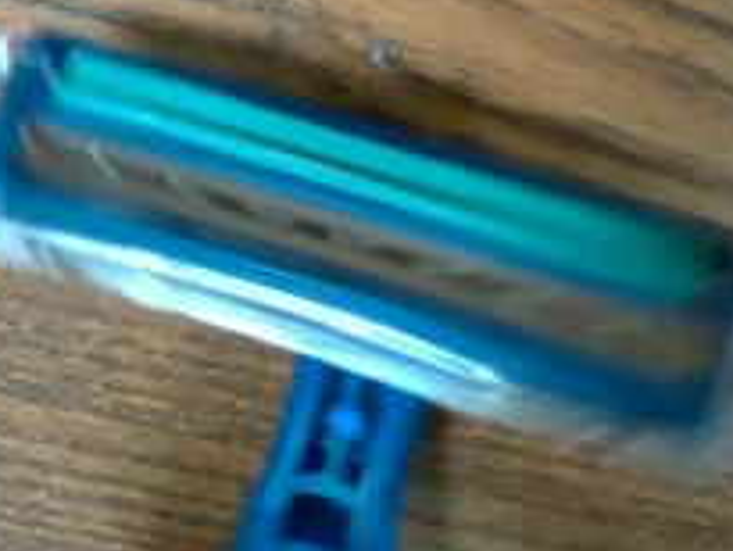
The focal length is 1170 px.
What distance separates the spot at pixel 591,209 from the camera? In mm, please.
Approximately 67 mm.

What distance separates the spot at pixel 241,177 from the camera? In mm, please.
Approximately 66 mm.

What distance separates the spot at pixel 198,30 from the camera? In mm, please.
Approximately 71 mm.

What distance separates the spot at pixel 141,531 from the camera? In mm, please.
Approximately 90 mm.

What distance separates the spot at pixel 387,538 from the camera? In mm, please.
Approximately 81 mm.

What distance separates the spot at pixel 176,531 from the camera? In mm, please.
Approximately 90 mm.

